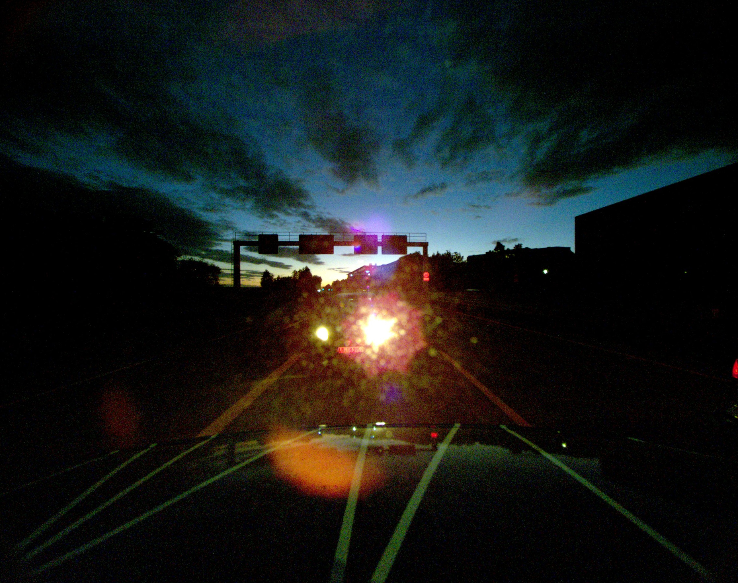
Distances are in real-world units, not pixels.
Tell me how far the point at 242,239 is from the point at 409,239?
18.7m

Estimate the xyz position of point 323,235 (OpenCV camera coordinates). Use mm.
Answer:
(-5514, -6833, 30039)

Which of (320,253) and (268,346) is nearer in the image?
(268,346)

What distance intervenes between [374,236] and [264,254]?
1294cm

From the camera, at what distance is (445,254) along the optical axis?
62473 mm

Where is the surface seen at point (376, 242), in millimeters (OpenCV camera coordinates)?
(700, -5872, 29417)

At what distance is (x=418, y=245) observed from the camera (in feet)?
97.2

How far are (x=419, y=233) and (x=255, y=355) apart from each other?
25.6 meters

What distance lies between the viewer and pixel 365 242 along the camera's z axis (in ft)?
96.4

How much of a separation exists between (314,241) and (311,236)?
0.82m

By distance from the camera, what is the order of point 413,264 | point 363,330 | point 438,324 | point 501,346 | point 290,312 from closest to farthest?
point 363,330
point 501,346
point 438,324
point 290,312
point 413,264

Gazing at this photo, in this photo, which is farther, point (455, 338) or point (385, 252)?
point (385, 252)

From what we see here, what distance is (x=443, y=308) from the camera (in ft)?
64.8

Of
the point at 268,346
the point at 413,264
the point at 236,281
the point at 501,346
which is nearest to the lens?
the point at 501,346

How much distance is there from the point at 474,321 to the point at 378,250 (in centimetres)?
1992

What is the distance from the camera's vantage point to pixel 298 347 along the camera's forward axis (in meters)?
8.00

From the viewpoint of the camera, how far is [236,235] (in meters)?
28.7

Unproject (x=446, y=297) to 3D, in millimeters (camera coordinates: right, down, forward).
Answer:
(5640, 247, 19180)

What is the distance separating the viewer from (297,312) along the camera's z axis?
21.8 metres

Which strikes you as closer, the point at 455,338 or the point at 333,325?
the point at 333,325

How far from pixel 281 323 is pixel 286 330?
2765 mm

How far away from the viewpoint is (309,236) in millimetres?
29217

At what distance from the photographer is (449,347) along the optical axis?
7.23m
